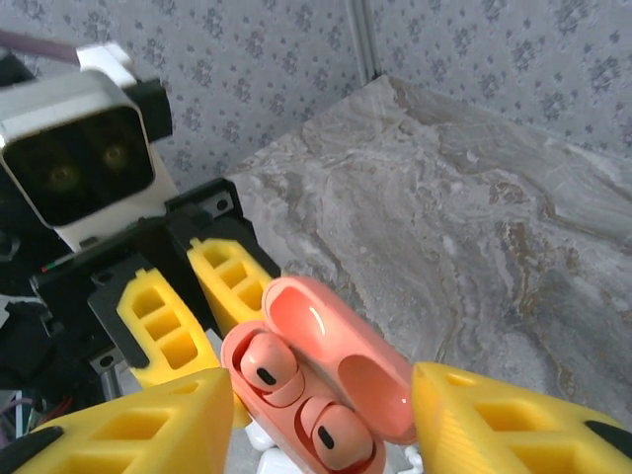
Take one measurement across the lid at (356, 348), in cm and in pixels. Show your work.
True size ≈ 1.7 cm
Edge pixels: (329, 375), (374, 331)
Size in the image = √((374 − 329)² + (375 − 331)²) = 63 px
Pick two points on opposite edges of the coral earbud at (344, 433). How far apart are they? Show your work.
True size ≈ 1.4 cm
Edge pixels: (314, 445), (364, 426)
Size in the image = √((364 − 314)² + (445 − 426)²) = 53 px
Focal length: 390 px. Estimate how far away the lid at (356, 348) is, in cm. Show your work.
Distance from the camera = focal length × true size / size in the image = 390 × 1.7 / 63 = 10.5 cm
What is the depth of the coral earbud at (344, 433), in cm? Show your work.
Distance from the camera = focal length × true size / size in the image = 390 × 1.4 / 53 = 10.3 cm
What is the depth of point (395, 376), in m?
0.097
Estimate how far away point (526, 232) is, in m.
0.482
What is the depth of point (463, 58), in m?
0.664
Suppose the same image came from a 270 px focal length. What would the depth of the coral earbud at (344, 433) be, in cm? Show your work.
Distance from the camera = focal length × true size / size in the image = 270 × 1.4 / 53 = 7.1 cm
